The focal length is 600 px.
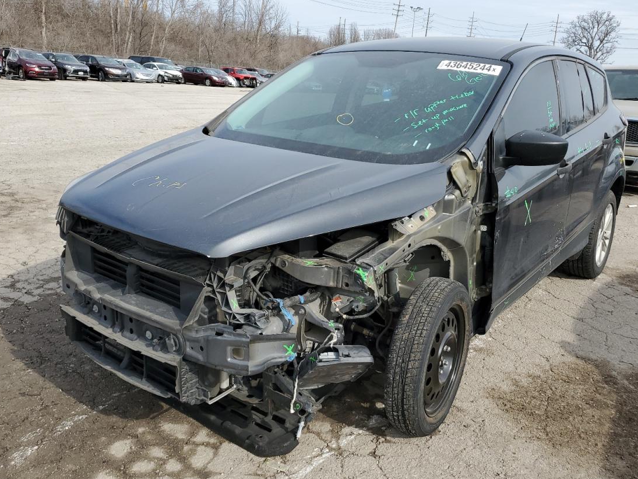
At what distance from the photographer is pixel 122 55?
191 ft

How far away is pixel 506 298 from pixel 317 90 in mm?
1800

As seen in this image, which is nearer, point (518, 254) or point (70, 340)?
point (70, 340)

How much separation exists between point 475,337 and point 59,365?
284cm

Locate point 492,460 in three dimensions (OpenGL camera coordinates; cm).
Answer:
(86, -110, -297)

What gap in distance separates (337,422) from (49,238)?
13.3 feet

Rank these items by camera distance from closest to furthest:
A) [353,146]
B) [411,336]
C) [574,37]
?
1. [411,336]
2. [353,146]
3. [574,37]

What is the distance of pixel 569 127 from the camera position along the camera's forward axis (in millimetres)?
4271

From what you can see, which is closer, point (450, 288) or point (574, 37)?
point (450, 288)

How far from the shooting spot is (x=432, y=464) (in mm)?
2925

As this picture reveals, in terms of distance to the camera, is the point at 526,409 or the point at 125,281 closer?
the point at 125,281

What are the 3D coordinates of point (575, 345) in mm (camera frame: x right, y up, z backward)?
(1855, -767, -4312)

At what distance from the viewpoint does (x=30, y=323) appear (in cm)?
418

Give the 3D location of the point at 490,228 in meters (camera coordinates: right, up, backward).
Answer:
(0.95, 0.06, -3.30)

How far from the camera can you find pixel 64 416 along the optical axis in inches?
124

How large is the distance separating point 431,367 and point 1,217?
5474 millimetres

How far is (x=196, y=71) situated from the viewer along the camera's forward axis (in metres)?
40.0

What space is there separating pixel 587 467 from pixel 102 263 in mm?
2590

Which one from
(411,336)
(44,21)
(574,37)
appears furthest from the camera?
(574,37)

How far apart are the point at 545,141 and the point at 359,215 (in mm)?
1265

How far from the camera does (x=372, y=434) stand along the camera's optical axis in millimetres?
3132

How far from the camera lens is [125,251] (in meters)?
2.81

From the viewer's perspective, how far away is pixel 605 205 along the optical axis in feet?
17.4
